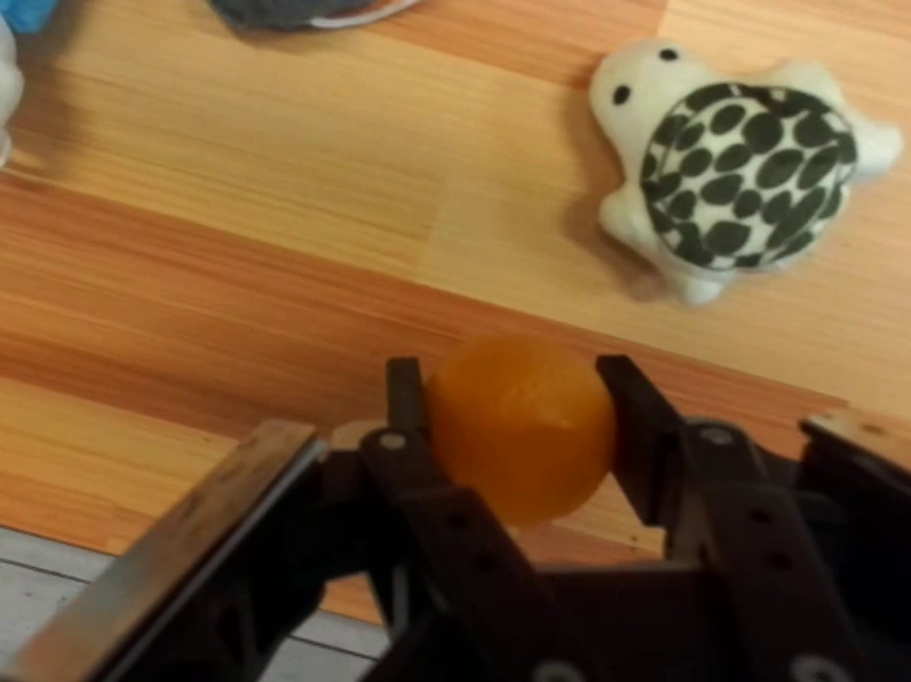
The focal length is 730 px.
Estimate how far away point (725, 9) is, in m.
0.185
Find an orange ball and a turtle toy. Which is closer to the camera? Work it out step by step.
Orange ball: pixel (522, 430), depth ≈ 14.4 cm
Turtle toy: pixel (749, 172), depth ≈ 16.5 cm
Depths: 14.4 < 16.5
Closer to the camera: orange ball
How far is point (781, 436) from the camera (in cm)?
21.6
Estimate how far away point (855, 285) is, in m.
0.202
